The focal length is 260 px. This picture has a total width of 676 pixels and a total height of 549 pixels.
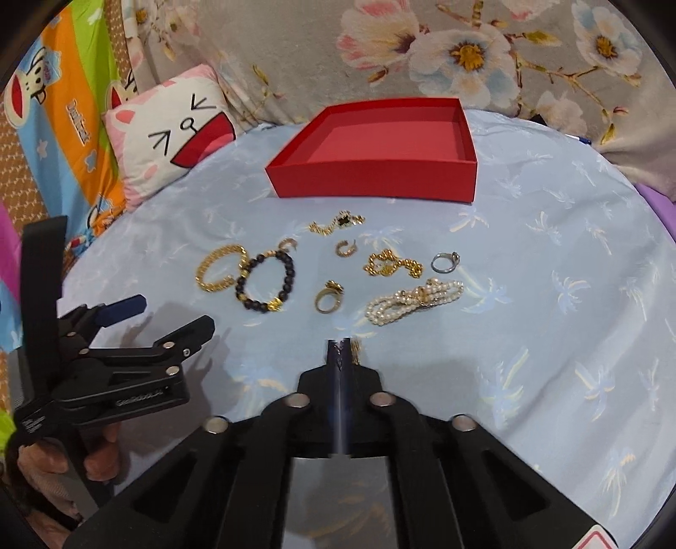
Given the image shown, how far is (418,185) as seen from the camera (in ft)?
0.815

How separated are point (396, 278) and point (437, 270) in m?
0.034

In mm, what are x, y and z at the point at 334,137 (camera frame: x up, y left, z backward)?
(261, 9, -413)

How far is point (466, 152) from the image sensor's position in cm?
27.8

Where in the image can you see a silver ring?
(444, 262)

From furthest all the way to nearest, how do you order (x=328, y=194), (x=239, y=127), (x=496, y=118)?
(x=239, y=127) → (x=496, y=118) → (x=328, y=194)

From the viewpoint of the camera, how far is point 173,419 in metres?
0.147

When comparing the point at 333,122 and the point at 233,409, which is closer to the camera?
the point at 233,409

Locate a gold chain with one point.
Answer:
[392, 264]

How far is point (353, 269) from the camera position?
0.215 meters

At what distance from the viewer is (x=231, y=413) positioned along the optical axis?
5.81 inches

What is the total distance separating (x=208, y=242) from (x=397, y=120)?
375mm

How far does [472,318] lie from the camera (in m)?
0.163

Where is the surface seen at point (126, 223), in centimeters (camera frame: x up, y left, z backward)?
(14.1, 49.3, -44.5)

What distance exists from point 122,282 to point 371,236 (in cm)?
34.8

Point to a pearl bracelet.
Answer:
(413, 301)

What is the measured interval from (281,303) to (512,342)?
17.2 centimetres

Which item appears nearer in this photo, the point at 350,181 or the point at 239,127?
the point at 350,181

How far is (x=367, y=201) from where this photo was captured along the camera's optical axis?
0.920 ft

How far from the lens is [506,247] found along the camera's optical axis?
19.9 centimetres
